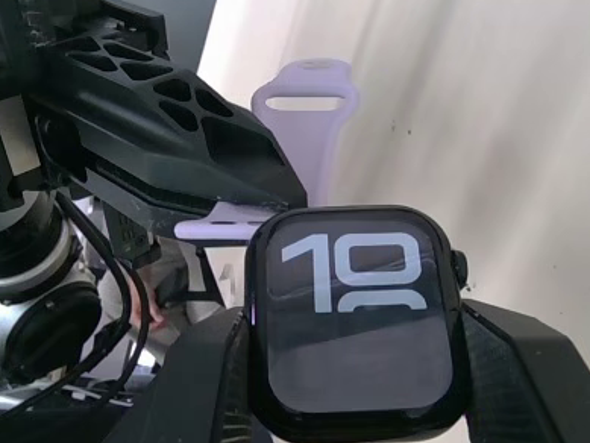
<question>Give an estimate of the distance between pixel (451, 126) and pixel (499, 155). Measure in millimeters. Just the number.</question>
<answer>32</answer>
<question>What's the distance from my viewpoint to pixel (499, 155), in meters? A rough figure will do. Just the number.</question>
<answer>0.18</answer>
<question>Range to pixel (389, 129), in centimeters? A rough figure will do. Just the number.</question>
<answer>25</answer>
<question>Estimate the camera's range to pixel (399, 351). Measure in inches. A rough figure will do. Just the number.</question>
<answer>4</answer>
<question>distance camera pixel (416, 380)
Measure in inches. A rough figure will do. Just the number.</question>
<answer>3</answer>
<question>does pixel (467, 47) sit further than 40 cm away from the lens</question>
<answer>No</answer>
